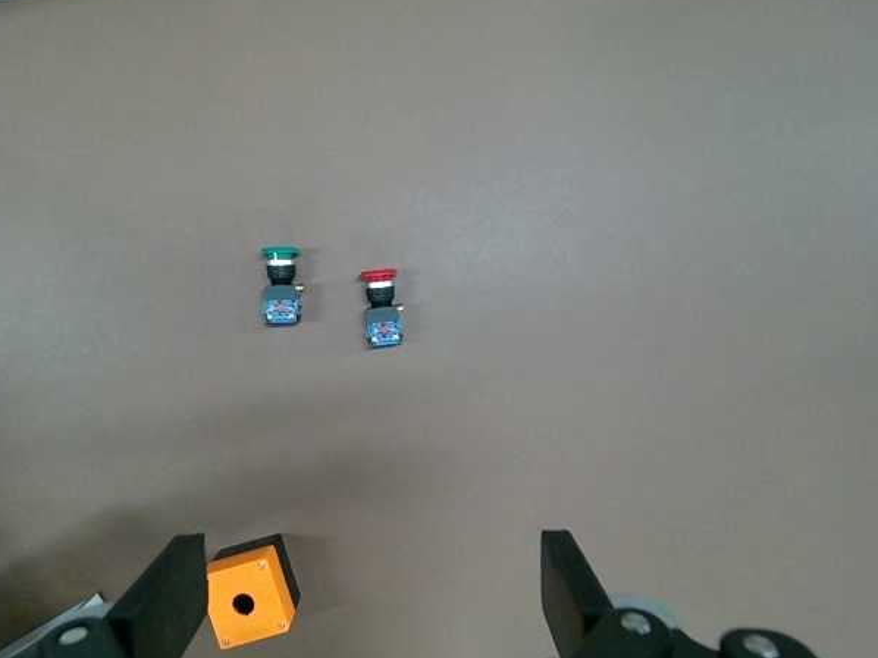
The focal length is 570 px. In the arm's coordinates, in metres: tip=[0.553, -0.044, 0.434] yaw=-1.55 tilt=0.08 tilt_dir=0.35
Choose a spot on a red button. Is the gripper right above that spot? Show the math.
Red button: pixel (381, 309)
Where the gripper would land: (408, 374)
Gap right in the image ≈ -0.026 m
Gap up in the image ≈ 0.069 m
Image right, in the arm's axes = (cos(yaw), sin(yaw)) = (cos(-1.55), sin(-1.55)) = (0.021, -1.000)
Image up, in the arm's axes = (-sin(yaw), cos(yaw)) = (1.000, 0.021)
Move = gap right × image right + gap up × image up = -0.026 × (0.021, -1.000) + 0.069 × (1.000, 0.021) = (0.068, 0.027) m
New position = tip + move = (0.553, -0.044) + (0.068, 0.027) = (0.621, -0.017) m
Length of the move = √(0.068² + 0.027²) = 0.073 m
Lined up (within 0.02 m)? 0.073 ≥ 0.02, so no
